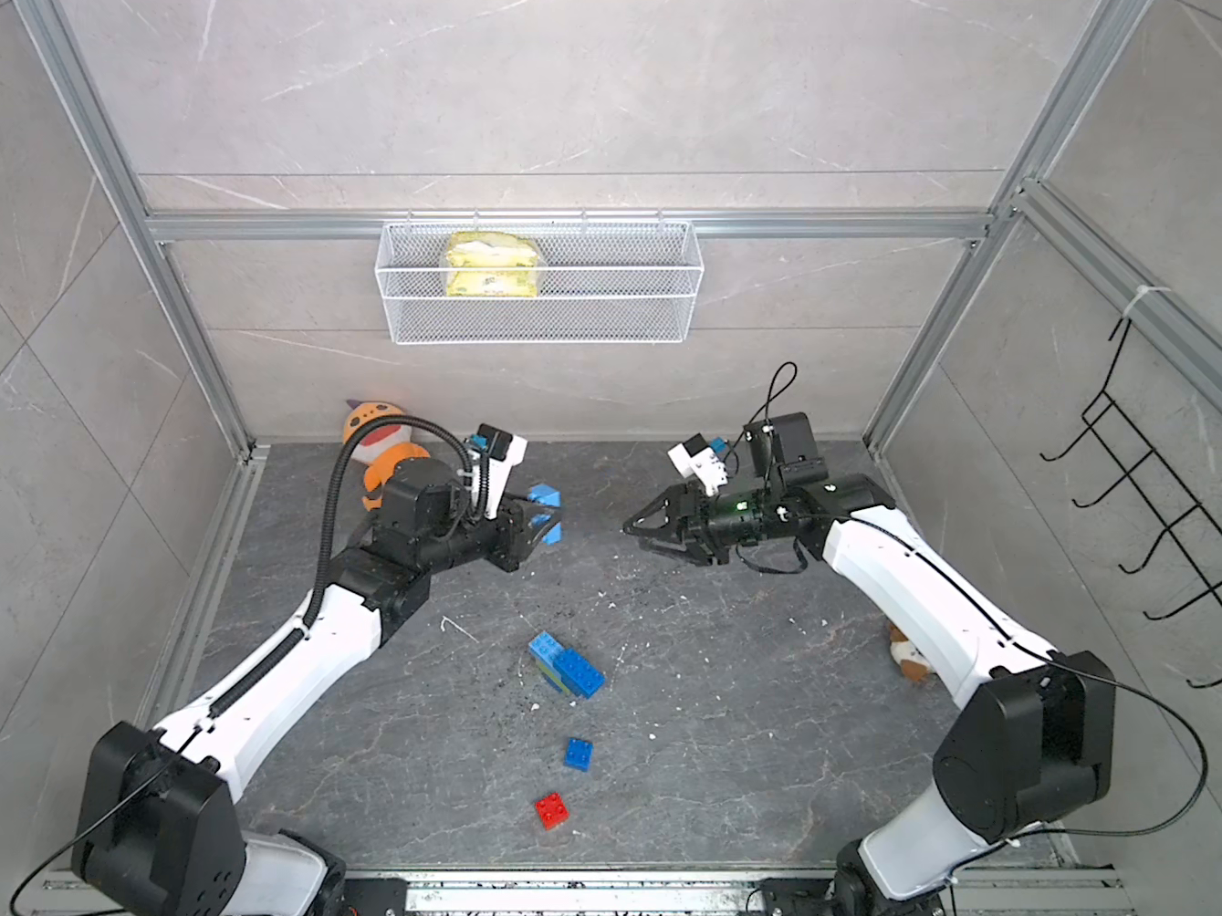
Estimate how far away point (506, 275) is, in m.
0.886
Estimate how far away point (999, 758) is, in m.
0.445
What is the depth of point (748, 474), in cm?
119.0
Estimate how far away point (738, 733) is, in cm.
89.0
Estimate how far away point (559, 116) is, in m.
0.836
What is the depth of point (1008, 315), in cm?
94.4
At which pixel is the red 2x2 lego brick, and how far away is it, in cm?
(552, 809), 81.2 cm
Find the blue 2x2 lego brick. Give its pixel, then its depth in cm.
(579, 754), 84.9 cm
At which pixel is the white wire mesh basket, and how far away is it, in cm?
(475, 284), 88.3 cm
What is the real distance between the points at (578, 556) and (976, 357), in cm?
67.3
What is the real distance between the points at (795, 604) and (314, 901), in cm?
75.4
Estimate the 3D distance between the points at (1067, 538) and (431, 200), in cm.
95.3
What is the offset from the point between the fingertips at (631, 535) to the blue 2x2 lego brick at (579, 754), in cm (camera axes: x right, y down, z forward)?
-5.9, 28.4, 5.2
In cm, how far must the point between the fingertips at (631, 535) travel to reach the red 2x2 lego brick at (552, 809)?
35.0
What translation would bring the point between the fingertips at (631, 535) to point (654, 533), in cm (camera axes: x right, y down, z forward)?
1.7, -0.5, -5.5
